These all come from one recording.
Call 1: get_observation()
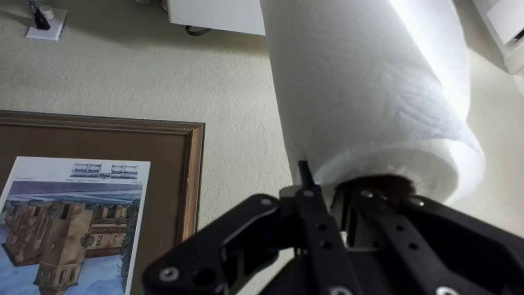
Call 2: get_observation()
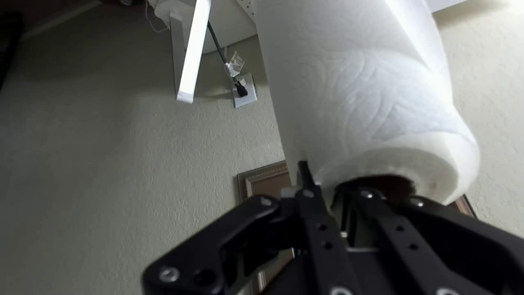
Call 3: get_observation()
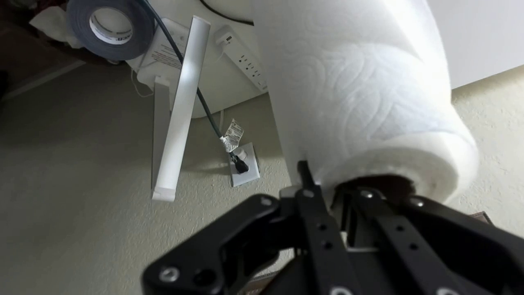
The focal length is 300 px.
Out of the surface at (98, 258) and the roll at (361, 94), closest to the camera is the roll at (361, 94).
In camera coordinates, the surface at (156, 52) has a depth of 0.680m.
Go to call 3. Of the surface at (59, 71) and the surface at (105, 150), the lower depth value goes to the surface at (105, 150).
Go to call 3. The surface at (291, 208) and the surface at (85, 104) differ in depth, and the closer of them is the surface at (291, 208).
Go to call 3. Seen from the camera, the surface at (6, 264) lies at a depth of 0.840m.
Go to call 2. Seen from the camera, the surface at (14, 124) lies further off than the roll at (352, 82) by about 1.097m.
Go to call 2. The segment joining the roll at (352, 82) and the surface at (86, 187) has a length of 1.015m.
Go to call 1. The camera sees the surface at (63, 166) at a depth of 0.594m.
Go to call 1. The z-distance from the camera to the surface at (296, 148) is 0.151m.
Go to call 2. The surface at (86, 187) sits 0.942m from the camera.
